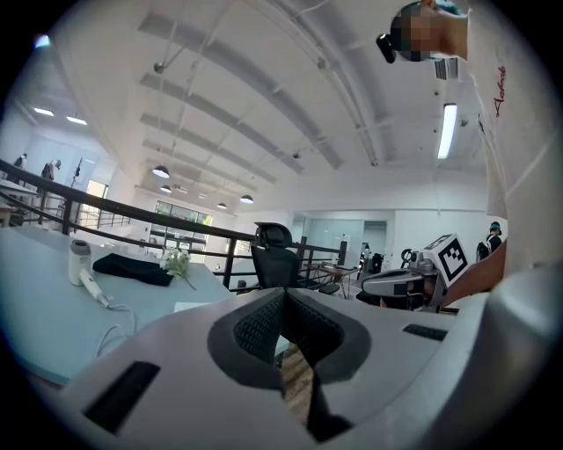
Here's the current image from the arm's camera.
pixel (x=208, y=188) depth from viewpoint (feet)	20.4
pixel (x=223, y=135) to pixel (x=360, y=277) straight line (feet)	23.1
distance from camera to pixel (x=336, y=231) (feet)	17.3
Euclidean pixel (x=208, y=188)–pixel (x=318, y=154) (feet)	18.4
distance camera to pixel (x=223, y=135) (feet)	11.5
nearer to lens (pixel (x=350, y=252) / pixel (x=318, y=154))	pixel (x=318, y=154)
